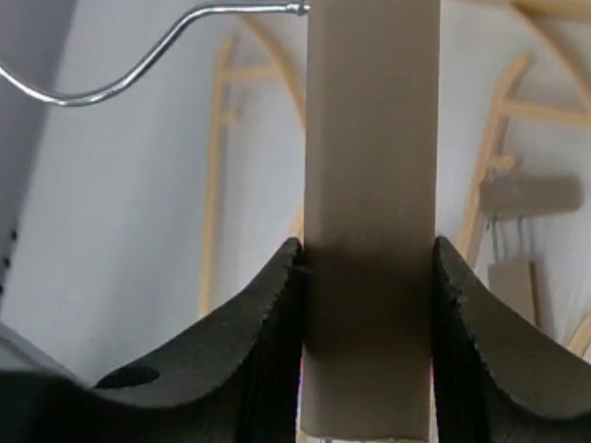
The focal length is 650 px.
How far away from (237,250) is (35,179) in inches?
10.60

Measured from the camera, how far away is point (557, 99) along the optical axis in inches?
14.13

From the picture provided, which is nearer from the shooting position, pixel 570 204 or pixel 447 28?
pixel 570 204

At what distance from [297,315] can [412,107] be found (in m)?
0.052

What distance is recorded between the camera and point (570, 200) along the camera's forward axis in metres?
0.348

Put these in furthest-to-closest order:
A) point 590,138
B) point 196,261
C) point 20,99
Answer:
point 20,99 → point 196,261 → point 590,138

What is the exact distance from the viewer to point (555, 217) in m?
0.359

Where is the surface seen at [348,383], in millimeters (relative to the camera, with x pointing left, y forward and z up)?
(-11, 134, -33)

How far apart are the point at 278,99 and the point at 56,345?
12.52 inches

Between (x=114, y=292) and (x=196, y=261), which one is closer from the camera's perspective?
(x=196, y=261)

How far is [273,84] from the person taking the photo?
488 mm

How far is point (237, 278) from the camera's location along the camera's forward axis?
0.501 m

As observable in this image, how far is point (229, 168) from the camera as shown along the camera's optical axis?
0.511 m

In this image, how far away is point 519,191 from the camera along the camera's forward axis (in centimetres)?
35.9

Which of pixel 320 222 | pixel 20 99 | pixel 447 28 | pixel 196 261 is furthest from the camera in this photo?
pixel 20 99

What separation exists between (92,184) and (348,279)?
515mm

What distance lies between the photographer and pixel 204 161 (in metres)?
0.527

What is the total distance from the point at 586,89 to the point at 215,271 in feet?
0.998

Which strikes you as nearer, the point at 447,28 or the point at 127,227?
the point at 447,28

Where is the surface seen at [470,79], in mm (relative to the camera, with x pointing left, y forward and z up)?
(-111, 392, 90)

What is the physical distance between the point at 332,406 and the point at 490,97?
0.973 ft

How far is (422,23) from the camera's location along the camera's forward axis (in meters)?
0.127

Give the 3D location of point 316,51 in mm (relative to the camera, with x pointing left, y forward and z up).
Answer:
(-4, 129, 35)
